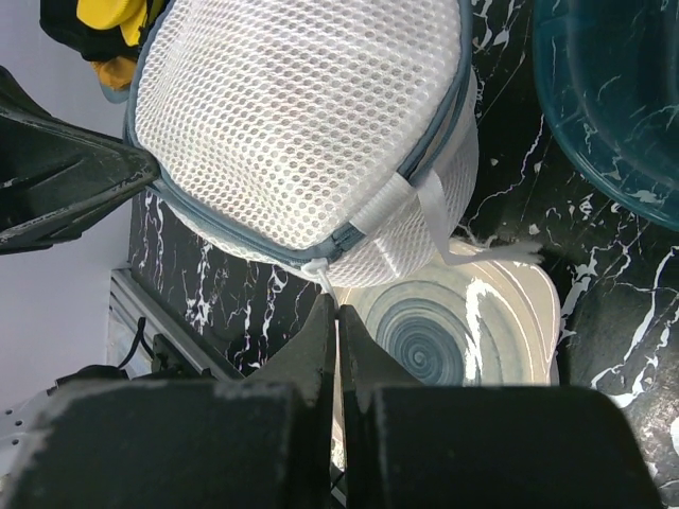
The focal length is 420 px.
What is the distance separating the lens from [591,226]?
223mm

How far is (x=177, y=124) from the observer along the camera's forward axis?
181mm

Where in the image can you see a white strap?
(432, 206)

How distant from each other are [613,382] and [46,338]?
2.704 feet

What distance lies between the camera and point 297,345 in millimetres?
100

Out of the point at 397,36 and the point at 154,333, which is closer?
the point at 397,36

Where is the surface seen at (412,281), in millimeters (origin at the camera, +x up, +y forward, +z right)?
(-16, 292, 48)

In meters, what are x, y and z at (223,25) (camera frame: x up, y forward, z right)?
(0.100, 0.176, -0.051)

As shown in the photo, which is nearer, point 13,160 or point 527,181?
point 13,160

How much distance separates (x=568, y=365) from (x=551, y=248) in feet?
0.222

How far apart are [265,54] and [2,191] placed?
5.50 inches

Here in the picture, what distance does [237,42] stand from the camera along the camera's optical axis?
0.170 m

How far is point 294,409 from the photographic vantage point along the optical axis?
0.037m

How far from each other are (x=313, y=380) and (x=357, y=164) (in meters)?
0.093

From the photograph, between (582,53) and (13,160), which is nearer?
(582,53)

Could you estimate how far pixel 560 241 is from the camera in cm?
23.5

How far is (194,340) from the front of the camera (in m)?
0.547

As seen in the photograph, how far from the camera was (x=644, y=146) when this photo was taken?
205 millimetres
